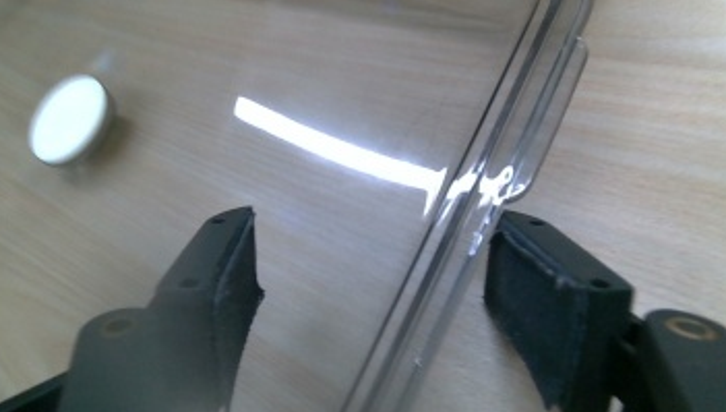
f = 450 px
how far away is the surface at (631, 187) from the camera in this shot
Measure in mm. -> 113 mm.
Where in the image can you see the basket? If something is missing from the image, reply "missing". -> missing
